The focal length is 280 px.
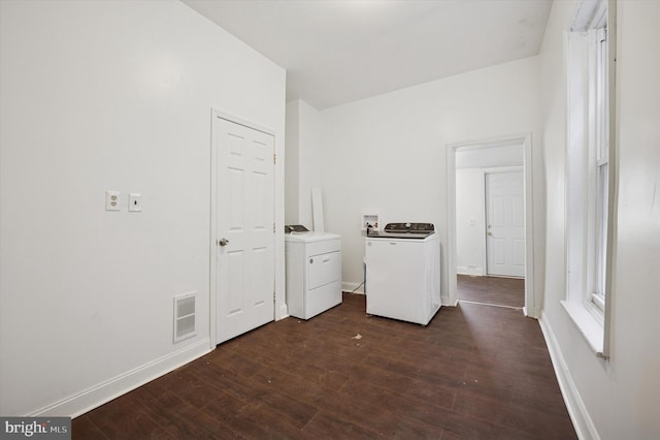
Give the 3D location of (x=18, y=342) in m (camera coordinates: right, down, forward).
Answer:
(-1.60, 0.63, 1.44)

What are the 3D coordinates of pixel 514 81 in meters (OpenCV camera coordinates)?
(2.05, -1.54, 3.12)

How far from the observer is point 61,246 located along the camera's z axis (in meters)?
1.58

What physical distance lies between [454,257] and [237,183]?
2683 mm

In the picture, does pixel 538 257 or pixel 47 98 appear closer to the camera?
pixel 47 98

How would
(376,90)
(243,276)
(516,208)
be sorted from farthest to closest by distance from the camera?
(516,208) → (376,90) → (243,276)

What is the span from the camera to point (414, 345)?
7.90ft

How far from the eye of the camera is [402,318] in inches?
115

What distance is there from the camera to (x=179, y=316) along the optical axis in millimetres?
2143

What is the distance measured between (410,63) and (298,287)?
2809mm

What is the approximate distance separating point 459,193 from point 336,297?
12.3 feet

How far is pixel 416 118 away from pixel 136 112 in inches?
122

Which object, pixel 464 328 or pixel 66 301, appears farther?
pixel 464 328

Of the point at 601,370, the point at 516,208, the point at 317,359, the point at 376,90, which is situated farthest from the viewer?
the point at 516,208

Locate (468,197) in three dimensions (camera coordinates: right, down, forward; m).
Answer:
(2.82, -0.45, 5.69)

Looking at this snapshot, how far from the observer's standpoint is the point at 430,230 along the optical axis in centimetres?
347

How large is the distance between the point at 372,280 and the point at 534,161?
7.06 feet

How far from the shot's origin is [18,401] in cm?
143

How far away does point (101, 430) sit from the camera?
4.86ft

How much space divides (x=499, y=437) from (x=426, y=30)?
3078mm

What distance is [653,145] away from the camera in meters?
0.79

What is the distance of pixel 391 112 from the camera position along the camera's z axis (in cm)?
387

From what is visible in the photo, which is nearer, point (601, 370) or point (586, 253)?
point (601, 370)
